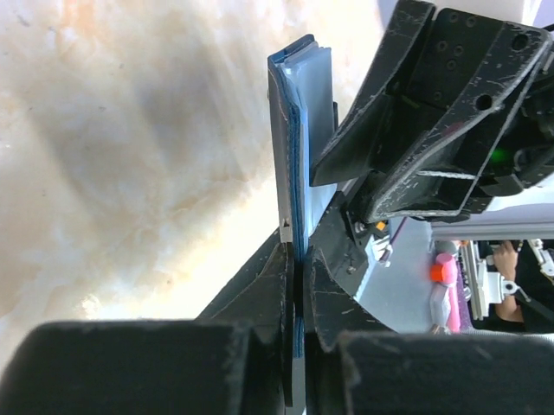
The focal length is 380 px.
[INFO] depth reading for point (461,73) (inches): 7.9
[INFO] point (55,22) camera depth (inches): 7.0
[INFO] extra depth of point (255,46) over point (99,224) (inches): 4.7
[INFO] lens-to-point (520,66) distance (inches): 6.7
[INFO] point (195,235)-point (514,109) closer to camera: point (514,109)
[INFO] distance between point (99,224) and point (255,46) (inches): 7.8
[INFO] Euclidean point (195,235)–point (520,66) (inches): 8.0
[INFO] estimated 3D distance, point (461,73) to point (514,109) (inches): 1.3
